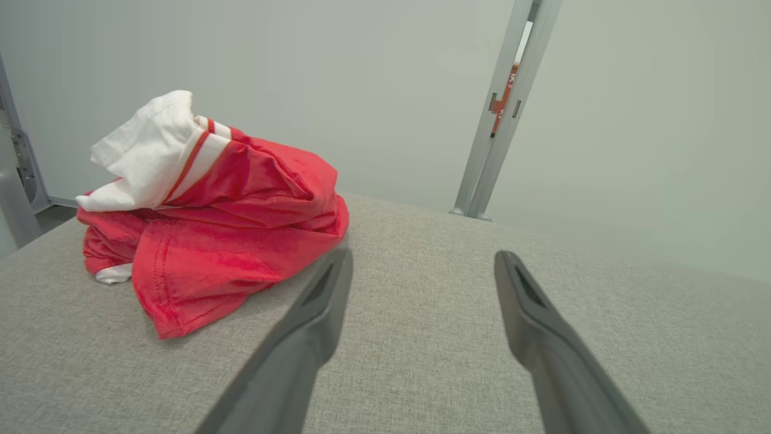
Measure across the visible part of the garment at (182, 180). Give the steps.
True size: about 14.8 cm
Endpoints: (134, 114), (262, 289)
Size in pixels = sqrt((262 - 134)^2 + (289 - 114)^2) = 217 px
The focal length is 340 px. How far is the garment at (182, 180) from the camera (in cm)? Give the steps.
Depth = focal length * true size / size in pixels = 340 * 14.8 / 217 = 23.2 cm
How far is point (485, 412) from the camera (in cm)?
22.6
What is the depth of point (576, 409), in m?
0.06
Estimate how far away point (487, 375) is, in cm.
25.0
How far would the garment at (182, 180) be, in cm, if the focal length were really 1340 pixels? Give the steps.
Depth = focal length * true size / size in pixels = 1340 * 14.8 / 217 = 91.4 cm
